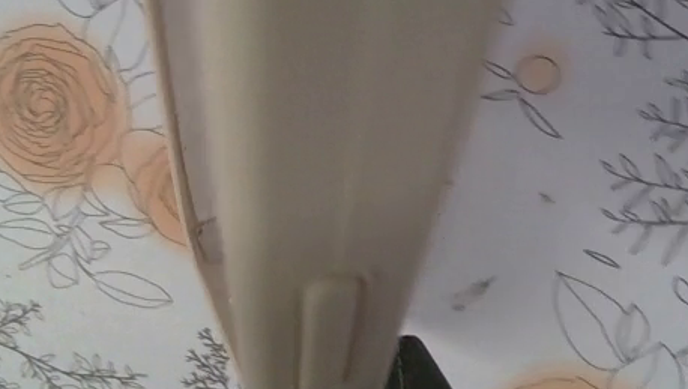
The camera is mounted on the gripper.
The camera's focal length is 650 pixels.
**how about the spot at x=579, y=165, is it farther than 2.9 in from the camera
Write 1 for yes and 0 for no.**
1

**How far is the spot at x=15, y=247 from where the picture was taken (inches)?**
6.4 in

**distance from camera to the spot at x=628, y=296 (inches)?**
5.6 in

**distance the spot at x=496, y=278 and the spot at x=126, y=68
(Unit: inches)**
3.8 in

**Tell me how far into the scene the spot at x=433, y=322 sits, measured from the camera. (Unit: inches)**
6.0 in

